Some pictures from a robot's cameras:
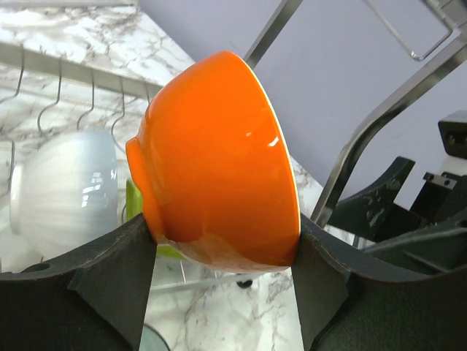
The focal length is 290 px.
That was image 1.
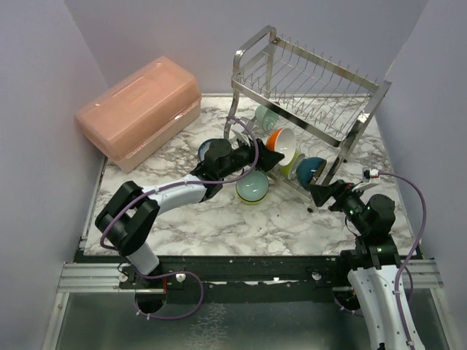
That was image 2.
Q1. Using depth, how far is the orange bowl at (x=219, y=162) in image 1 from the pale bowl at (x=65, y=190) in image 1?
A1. about 143 mm

